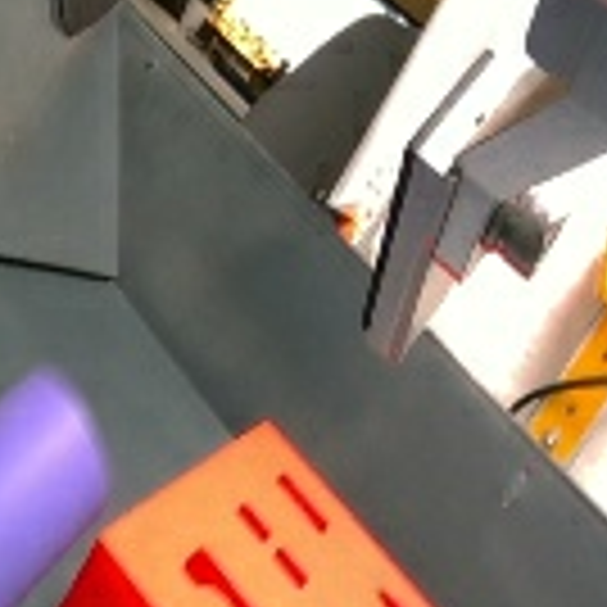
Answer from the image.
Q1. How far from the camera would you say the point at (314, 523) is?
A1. Roughly 44.4 centimetres.

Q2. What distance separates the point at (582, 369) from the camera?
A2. Close to 58.1 centimetres.

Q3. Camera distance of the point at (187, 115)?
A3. I'd say 62.3 centimetres.

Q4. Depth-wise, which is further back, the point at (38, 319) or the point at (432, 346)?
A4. the point at (432, 346)

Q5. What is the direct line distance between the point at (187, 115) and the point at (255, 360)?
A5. Best guess: 17.9 centimetres.

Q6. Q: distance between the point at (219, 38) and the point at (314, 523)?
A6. About 259.0 centimetres apart.

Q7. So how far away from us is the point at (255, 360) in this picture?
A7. Close to 57.7 centimetres.

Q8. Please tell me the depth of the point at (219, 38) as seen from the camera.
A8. 284.3 centimetres from the camera.

